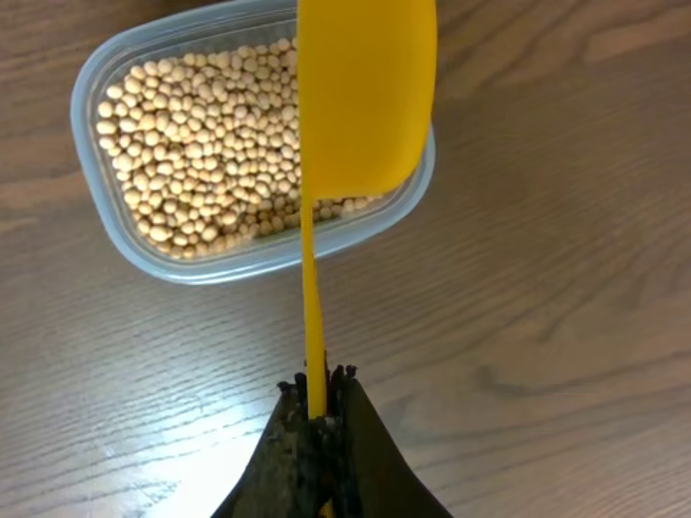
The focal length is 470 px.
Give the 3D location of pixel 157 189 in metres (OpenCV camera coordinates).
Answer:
(-0.088, -0.033, 0.212)

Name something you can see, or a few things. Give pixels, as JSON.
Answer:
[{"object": "yellow scoop", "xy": [366, 92]}]

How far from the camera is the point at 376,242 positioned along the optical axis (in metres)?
0.31

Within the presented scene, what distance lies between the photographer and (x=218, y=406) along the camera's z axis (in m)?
0.29

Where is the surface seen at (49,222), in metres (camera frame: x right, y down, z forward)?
(-0.171, -0.021, 0.256)

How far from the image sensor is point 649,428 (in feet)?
1.24

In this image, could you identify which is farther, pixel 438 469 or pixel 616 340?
pixel 616 340

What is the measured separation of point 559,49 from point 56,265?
1.149 ft

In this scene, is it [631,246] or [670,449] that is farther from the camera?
[670,449]

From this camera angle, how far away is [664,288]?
0.36m

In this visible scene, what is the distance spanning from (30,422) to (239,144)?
0.21 metres

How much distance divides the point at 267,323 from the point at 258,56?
0.511 feet

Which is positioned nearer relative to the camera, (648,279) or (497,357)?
(497,357)

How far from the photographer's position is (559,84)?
0.33 m

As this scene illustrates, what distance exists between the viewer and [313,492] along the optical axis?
0.203 ft

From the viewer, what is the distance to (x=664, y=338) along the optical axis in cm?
37.0

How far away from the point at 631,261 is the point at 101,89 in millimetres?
361

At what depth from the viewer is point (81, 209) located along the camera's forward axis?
25.9 cm
